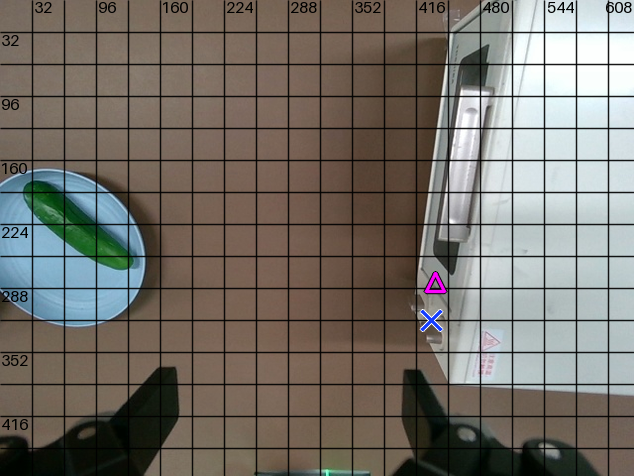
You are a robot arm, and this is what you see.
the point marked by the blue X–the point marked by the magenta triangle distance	0.043m
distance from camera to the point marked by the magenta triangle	0.442m
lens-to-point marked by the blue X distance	0.435m
